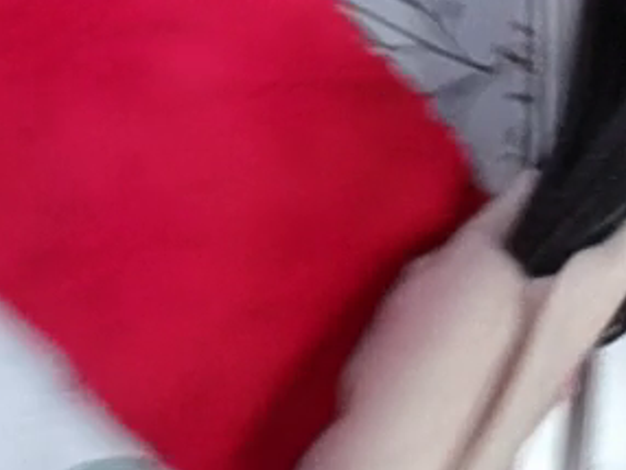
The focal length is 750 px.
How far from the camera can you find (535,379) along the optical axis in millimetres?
108

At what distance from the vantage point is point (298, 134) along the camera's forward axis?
134 mm

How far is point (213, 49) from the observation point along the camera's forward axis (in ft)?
0.438

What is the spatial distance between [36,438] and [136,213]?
4.0cm

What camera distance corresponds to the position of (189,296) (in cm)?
11.9

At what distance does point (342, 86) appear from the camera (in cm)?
14.2

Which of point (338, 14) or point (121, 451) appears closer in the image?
point (121, 451)

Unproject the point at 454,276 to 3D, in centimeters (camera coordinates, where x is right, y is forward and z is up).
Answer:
(2.2, 11.5, -0.6)

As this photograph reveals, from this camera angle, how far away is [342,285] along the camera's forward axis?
5.05 inches

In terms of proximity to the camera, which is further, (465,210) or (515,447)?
(465,210)

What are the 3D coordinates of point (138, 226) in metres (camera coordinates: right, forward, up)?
(-0.028, 0.120, 0.001)

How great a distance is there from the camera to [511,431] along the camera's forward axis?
0.347 ft

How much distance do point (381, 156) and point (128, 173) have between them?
1.85 inches

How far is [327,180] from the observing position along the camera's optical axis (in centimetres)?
13.3

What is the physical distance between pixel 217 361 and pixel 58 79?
0.056m

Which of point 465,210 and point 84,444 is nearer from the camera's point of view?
point 84,444

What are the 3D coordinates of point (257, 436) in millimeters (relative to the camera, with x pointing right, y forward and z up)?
(-9, 117, -33)

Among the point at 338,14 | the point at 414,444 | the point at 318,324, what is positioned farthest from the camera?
the point at 338,14

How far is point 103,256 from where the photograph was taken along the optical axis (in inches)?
4.61

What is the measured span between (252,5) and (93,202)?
1.99 inches

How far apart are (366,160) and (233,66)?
1.18 inches

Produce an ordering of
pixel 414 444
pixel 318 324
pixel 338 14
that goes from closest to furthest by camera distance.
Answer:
pixel 414 444, pixel 318 324, pixel 338 14
